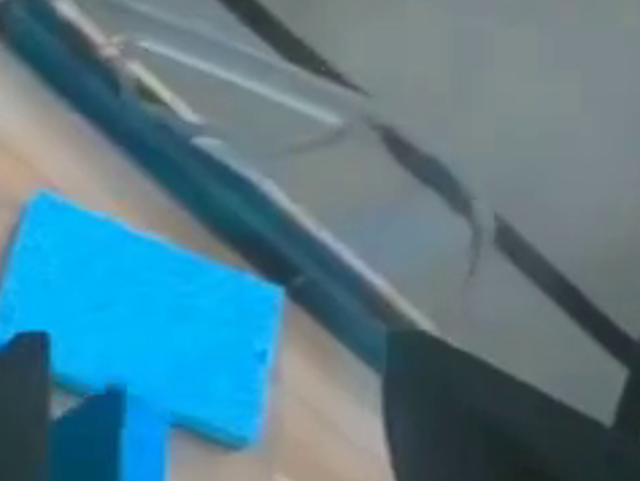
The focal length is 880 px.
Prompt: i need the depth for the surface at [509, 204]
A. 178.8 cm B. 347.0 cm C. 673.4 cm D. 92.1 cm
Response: A.

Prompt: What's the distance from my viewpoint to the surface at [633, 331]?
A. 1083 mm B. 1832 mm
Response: B.

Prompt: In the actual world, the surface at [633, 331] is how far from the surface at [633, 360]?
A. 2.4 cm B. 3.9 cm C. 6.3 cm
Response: C.

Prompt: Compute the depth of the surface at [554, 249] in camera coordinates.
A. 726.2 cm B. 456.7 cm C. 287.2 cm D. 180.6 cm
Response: D.

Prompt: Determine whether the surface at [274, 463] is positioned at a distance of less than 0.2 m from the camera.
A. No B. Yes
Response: A.

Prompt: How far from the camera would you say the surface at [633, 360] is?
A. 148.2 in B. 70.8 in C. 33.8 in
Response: B.

